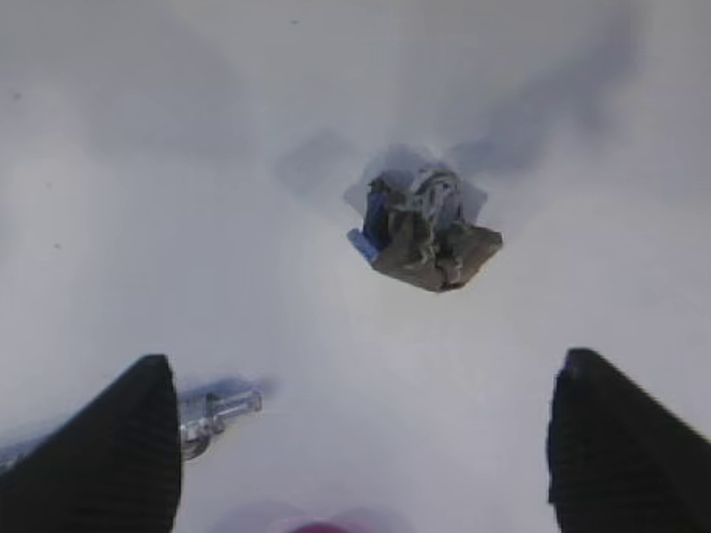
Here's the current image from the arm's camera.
**Tell me the distance from the viewpoint to the spot at pixel x=169, y=232.
(A) 98 mm
(B) 196 mm
(C) 25 mm
(D) 49 mm**
B

**The spot at pixel x=683, y=460 is how far from the camera?
(A) 86 mm
(B) 41 mm**
A

**What's the depth to the spot at pixel x=195, y=315?
(A) 136 mm
(B) 202 mm
(C) 298 mm**
B

**Depth of the spot at pixel x=137, y=105 from the viewer?
(A) 187 mm
(B) 849 mm
(C) 398 mm**
A

**How far do you reckon the spot at pixel x=239, y=170 is from the spot at pixel x=195, y=315?
(A) 79 mm
(B) 40 mm
(C) 154 mm**
B

